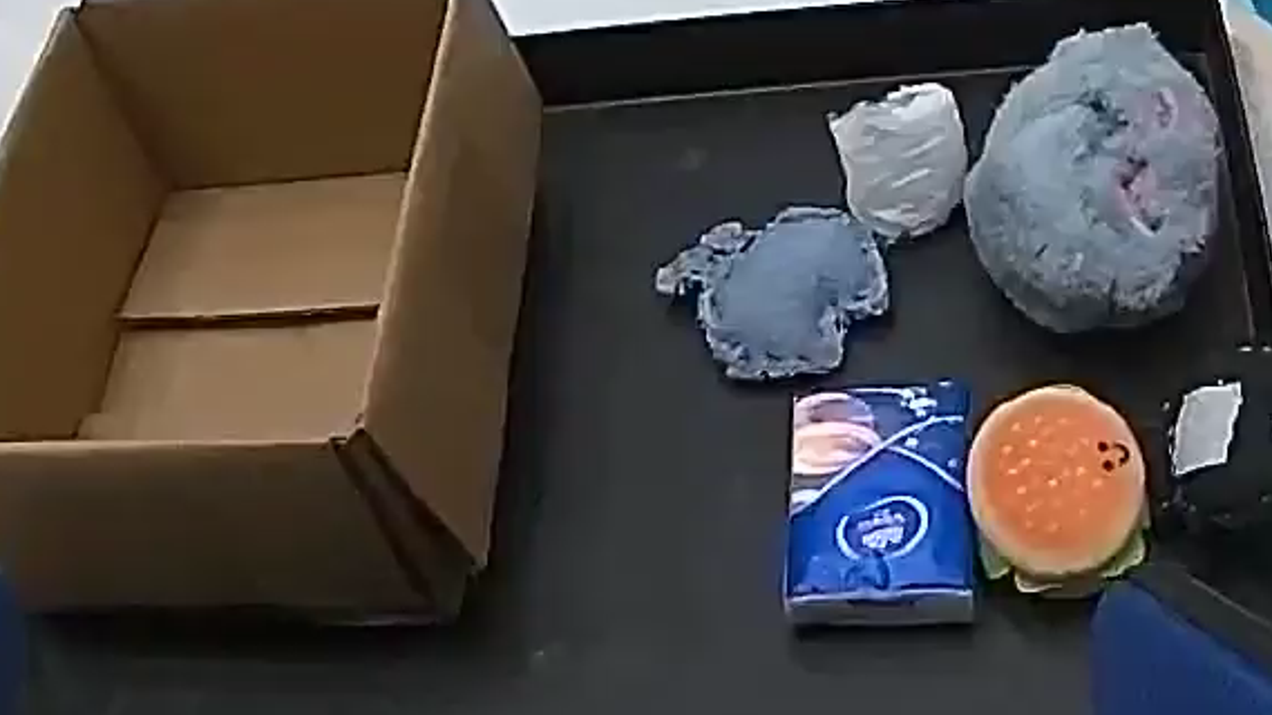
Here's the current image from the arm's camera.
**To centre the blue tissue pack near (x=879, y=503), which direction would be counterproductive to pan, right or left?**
left

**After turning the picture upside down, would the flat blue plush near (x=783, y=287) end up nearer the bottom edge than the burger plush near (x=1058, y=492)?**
yes

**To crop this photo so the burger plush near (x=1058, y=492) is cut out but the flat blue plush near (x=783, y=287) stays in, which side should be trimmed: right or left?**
right

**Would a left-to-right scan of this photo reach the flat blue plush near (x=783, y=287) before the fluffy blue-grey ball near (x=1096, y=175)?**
yes

